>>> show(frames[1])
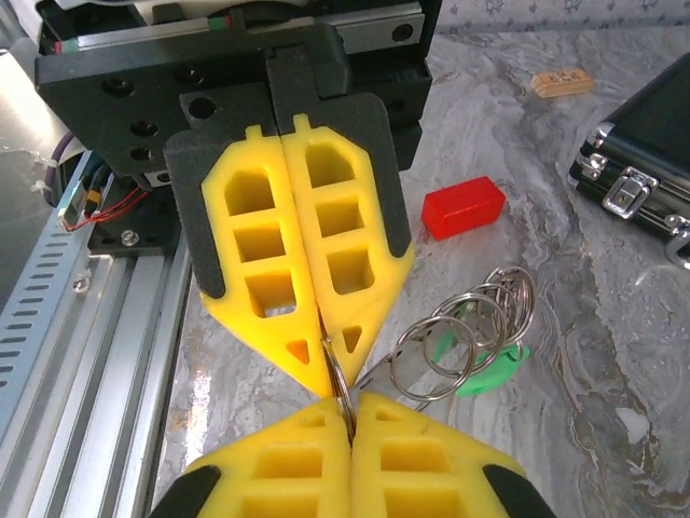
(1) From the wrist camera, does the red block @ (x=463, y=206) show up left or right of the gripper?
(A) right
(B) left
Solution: A
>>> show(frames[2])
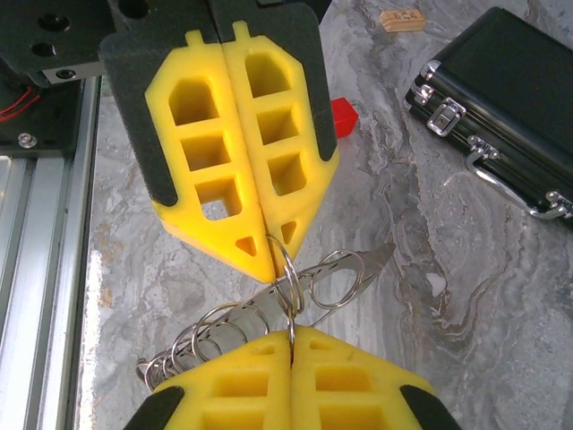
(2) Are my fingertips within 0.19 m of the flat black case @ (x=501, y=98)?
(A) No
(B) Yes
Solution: A
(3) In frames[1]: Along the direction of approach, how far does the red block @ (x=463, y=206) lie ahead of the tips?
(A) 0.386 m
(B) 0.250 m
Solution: B
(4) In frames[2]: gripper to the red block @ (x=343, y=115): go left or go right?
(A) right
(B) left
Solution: A
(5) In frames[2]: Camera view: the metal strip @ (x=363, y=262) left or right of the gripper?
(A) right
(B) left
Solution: A
